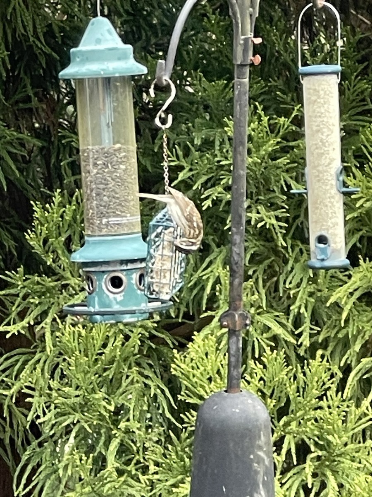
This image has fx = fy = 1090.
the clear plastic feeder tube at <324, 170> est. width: 0.06m
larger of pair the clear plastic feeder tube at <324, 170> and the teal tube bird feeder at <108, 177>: The teal tube bird feeder
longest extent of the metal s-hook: 0.08m
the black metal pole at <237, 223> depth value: 1.66m
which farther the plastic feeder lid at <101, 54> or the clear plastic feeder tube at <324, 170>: The clear plastic feeder tube
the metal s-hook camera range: 1.65m
